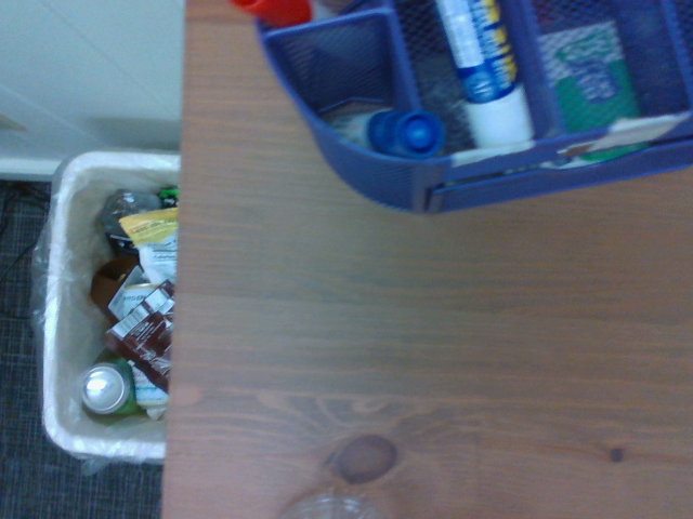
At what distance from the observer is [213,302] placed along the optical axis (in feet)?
1.044

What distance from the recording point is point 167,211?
68.2 centimetres

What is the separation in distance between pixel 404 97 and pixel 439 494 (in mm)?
181

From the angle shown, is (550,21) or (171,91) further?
(171,91)

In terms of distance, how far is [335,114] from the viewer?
0.320 meters

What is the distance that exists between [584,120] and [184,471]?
0.796 feet

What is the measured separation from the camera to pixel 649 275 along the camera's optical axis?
1.011 ft

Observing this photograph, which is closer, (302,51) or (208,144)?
(302,51)

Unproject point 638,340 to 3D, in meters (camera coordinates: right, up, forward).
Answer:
(0.134, -0.040, 0.306)

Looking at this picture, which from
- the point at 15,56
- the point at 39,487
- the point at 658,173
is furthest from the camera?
the point at 39,487

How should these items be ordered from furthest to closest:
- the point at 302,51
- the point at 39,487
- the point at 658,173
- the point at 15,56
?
1. the point at 39,487
2. the point at 15,56
3. the point at 658,173
4. the point at 302,51

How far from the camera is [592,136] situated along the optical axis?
21.2 centimetres

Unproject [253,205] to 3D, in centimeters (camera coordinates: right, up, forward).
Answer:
(-4.6, 2.4, 32.1)

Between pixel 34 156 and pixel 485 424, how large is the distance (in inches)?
35.12

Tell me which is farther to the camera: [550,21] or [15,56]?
[15,56]

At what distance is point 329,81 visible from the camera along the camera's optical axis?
11.57 inches

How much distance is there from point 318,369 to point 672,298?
16.8 centimetres

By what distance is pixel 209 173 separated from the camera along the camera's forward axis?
323mm

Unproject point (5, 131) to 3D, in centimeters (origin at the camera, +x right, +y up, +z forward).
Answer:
(-45.4, 16.3, 88.1)

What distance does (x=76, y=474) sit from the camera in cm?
104.3

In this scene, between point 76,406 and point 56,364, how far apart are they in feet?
0.166

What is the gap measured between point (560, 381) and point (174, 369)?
0.597ft

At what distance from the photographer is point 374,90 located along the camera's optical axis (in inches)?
12.17
